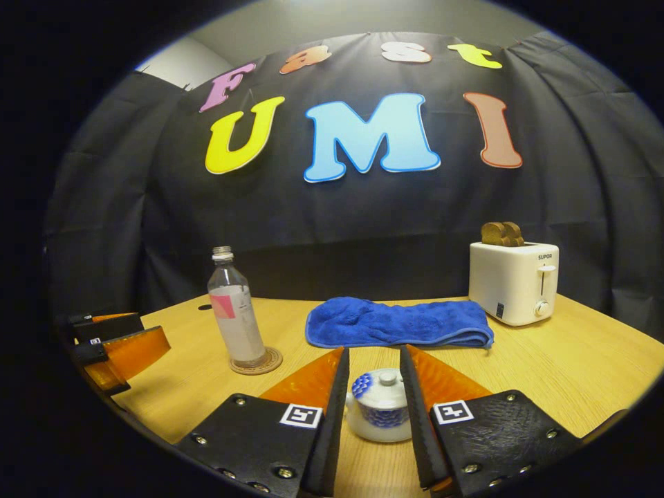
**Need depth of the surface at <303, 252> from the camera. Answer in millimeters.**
roughly 630 mm

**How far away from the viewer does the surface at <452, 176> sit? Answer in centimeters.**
roughly 51.6 cm

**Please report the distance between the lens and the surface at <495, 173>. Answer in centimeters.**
roughly 48.7 cm

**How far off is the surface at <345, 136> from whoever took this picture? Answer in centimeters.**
roughly 57.8 cm

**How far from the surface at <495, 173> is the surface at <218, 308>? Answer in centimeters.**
roughly 75.4 cm

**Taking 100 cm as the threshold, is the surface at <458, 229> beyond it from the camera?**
no

